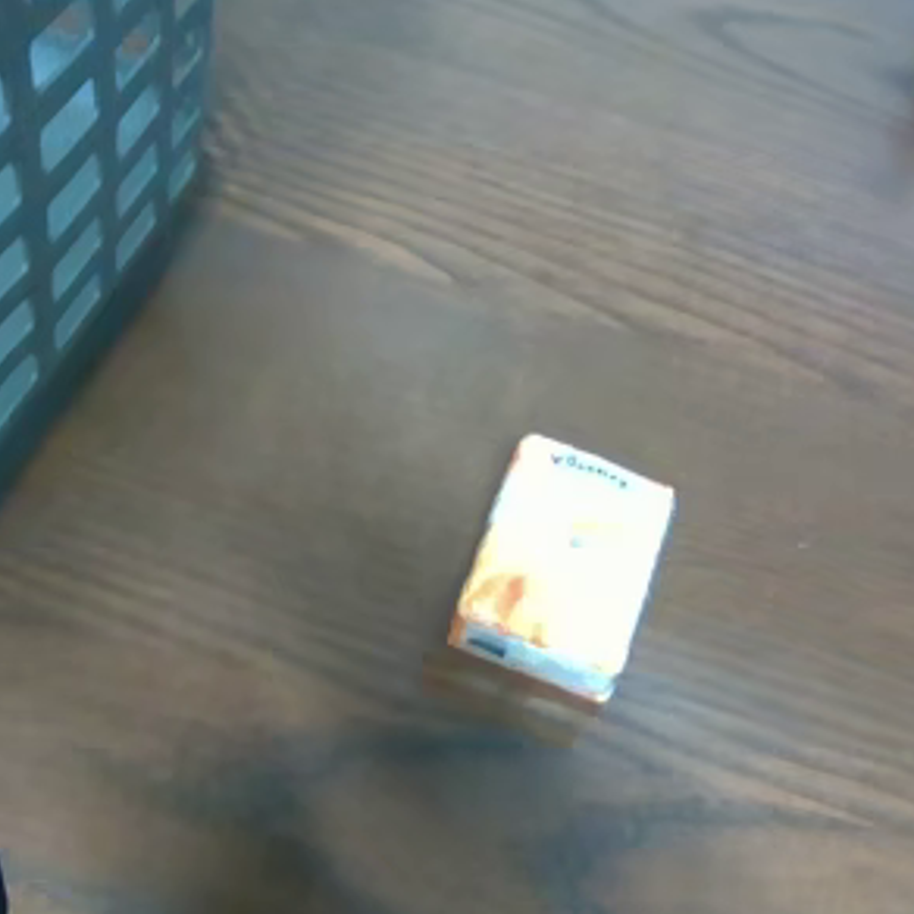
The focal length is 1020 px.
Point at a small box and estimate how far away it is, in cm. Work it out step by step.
Pixel: (558, 583)
Edges: (519, 696), (603, 460)
Span in pixels = sqrt((603 - 519)^2 + (696 - 460)^2) = 251 px
Real span: about 8.0 cm
Distance = focal length * real span / span in pixels = 1020 * 8.0 / 251 = 32.5 cm
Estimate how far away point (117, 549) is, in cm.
31.1
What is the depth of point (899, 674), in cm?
34.1
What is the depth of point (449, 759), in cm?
29.6
